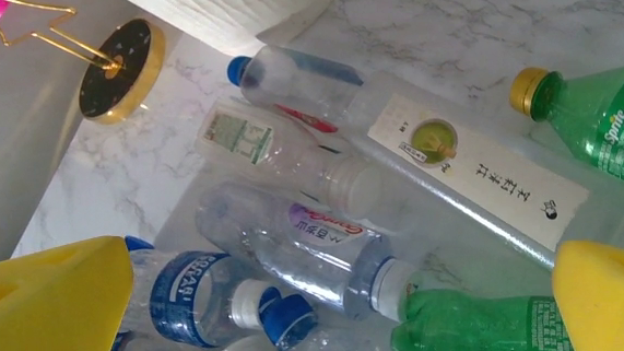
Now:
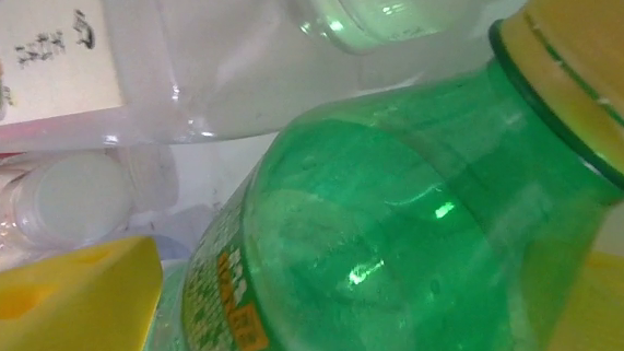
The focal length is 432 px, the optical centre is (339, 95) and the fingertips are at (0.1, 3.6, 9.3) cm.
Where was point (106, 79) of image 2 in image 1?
[549, 234]
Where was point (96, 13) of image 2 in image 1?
[566, 213]
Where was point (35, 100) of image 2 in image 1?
[472, 190]
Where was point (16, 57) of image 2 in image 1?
[477, 167]
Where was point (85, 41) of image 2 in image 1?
[547, 213]
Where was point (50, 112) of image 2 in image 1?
[481, 204]
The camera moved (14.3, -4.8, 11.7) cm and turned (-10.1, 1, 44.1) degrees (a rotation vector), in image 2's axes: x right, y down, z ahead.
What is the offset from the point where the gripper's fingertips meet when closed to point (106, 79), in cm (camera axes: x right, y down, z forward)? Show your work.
Same point in image 1: (549, 234)
Lens distortion: small
Corrected for the turn = (549, 234) rotated by (10.1, -1, -44.1) degrees = (548, -17)
Parallax in x = 548 - 106 = 442 px
Pixels from centre = 548 - 339 = 209 px
Depth = (focal length · move right - pixels from centre · move ahead) / parallax = (432 · 14.3 - 209 · 11.7) / 442 = (6177.6 - 2445.3) / 442 = 3732.3 / 442 = 8.4 cm
Right of the camera = (x - centre x) · depth / focal length = (106 - 339) · 8.4 / 432 = -4.5 cm
Down from the camera = (y - centre y) · depth / focal length = (79 - 95) · 8.4 / 432 = -0.3 cm
From the fingertips = (right, down, depth) - fingertips = (-4.5, -0.3, 8.4) - (0.1, 3.6, 9.3) = (-4.6, -3.9, -0.9) cm
Between the fingers? no
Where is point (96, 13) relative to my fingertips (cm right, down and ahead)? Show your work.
Same point in image 1: (566, 213)
Lens distortion: small
Corrected for the turn = (566, 213) rotated by (10.1, -1, -44.1) degrees = (548, -44)
Parallax in x = 548 - 96 = 452 px
Pixels from centre = 548 - 339 = 209 px
Depth = (focal length · move right - pixels from centre · move ahead) / parallax = (432 · 14.3 - 209 · 11.7) / 452 = (6177.6 - 2445.3) / 452 = 3732.3 / 452 = 8.3 cm
Right of the camera = (x - centre x) · depth / focal length = (96 - 339) · 8.3 / 432 = -4.7 cm
Down from the camera = (y - centre y) · depth / focal length = (13 - 95) · 8.3 / 432 = -1.6 cm
From the fingertips = (right, down, depth) - fingertips = (-4.7, -1.6, 8.3) - (0.1, 3.6, 9.3) = (-4.8, -5.2, -1.0) cm
Between the fingers? no
